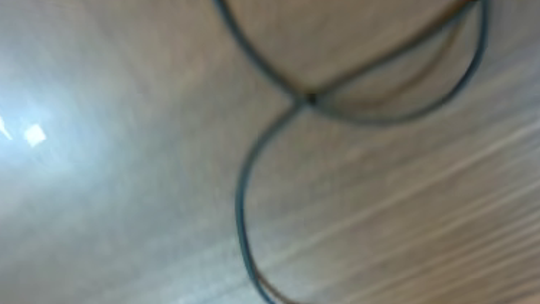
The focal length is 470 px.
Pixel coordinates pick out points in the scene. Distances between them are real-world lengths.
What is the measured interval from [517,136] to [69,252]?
0.289 m

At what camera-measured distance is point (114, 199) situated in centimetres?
29.5

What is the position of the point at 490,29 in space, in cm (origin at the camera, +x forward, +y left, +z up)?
(23.8, -11.0, 6.1)

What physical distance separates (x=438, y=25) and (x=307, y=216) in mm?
129

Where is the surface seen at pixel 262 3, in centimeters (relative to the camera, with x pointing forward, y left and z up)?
(24.3, 0.4, 7.6)

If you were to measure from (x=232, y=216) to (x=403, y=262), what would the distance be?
0.111m

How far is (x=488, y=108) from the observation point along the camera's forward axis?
25.2 centimetres

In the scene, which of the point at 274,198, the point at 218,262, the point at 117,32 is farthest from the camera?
the point at 218,262

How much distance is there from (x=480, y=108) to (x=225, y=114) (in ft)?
0.453

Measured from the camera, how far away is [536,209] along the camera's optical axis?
271mm

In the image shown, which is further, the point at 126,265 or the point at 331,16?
the point at 126,265

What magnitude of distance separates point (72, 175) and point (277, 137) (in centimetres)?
13.3

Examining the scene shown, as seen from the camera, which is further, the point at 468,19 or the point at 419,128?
the point at 419,128

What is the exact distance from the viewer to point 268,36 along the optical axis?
0.815ft

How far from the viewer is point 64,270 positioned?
32.1cm

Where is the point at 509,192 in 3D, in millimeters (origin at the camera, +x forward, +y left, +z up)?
(269, -136, -23)

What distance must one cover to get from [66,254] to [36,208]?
0.126ft

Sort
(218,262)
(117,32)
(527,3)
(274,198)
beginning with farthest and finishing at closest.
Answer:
1. (218,262)
2. (274,198)
3. (117,32)
4. (527,3)

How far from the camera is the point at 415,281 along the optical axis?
297 mm

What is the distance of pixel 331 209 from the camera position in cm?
28.4

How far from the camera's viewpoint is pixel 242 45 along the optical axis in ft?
0.825

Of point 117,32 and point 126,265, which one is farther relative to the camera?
point 126,265

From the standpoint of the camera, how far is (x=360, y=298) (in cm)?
30.6
